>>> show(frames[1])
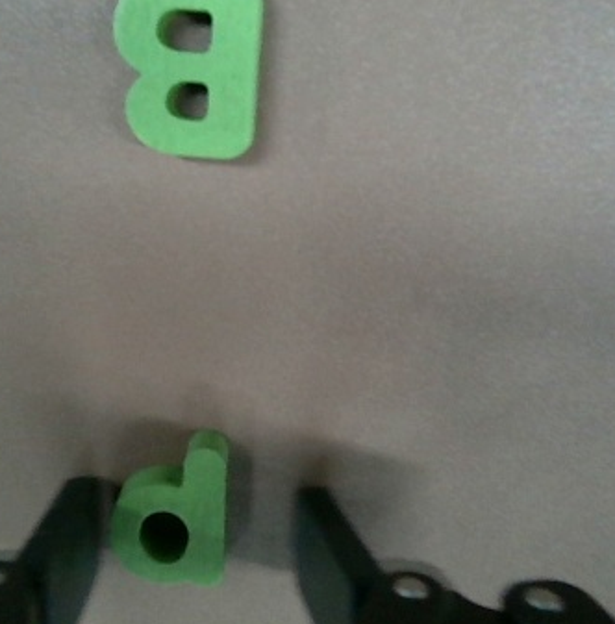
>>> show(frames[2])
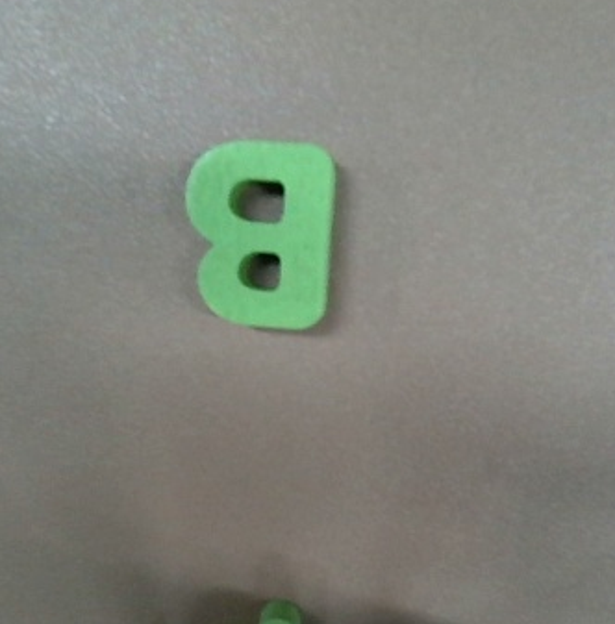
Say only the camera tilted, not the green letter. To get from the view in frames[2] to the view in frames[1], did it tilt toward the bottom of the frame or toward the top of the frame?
toward the bottom of the frame

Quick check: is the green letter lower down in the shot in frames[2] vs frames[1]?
yes

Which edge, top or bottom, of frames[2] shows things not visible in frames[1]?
top

